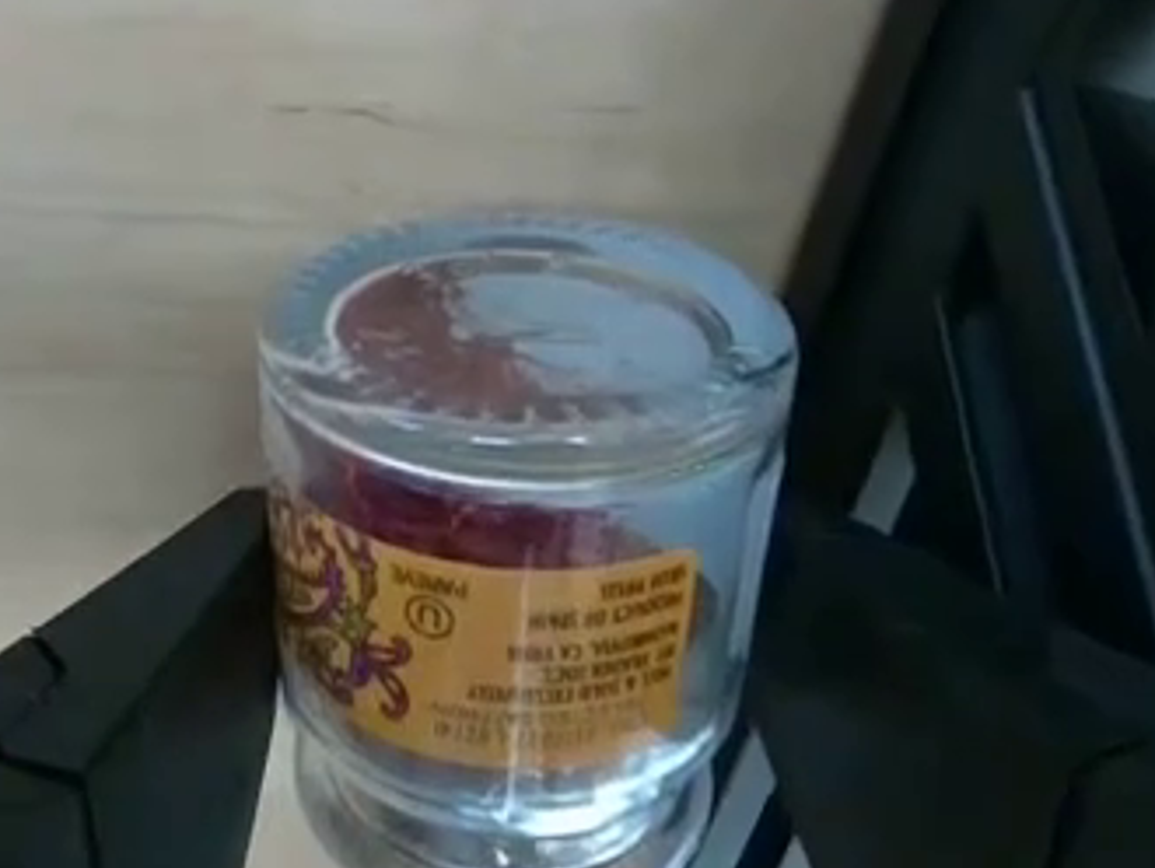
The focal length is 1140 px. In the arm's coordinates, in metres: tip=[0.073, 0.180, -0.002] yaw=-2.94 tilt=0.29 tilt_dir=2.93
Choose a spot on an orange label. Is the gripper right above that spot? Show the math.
Orange label: at (505, 670)
Spot straight below the gripper: (527, 547)
Gap right in the image ≈ -0.013 m
Gap up in the image ≈ 0.013 m (as if seen from straight overhead; perspective puts the point's pixel below the landing spot)
Image right, in the arm's axes = (cos(yaw), sin(yaw)) = (cos(-2.94), sin(-2.94)) = (-0.980, -0.200)
Image up, in the arm's axes = (-sin(yaw), cos(yaw)) = (0.200, -0.980)
Move = gap right × image right + gap up × image up = -0.013 × (-0.980, -0.200) + 0.013 × (0.200, -0.980) = (0.015, -0.010) m
Target = tip + move = (0.073, 0.180) + (0.015, -0.010) = (0.088, 0.170) m
Length of the move = √(0.015² + (-0.010)²) = 0.018 m
Lined up (within 0.02 m)? 0.018 < 0.02, so yes
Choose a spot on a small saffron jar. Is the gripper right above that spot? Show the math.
Small saffron jar: at (530, 365)
Spot straight below the gripper: (527, 547)
Gap right in the image ≈ -0.008 m
Gap up in the image ≈ 0.030 m
Image right, in the arm's axes = (cos(yaw), sin(yaw)) = (cos(-2.94), sin(-2.94)) = (-0.980, -0.200)
Image up, in the arm's axes = (-sin(yaw), cos(yaw)) = (0.200, -0.980)
Move = gap right × image right + gap up × image up = -0.008 × (-0.980, -0.200) + 0.030 × (0.200, -0.980) = (0.014, -0.028) m
Target = tip + move = (0.073, 0.180) + (0.014, -0.028) = (0.087, 0.152) m
Length of the move = √(0.014² + (-0.028)²) = 0.031 m
Lined up (within 0.02 m)? 0.031 ≥ 0.02, so no
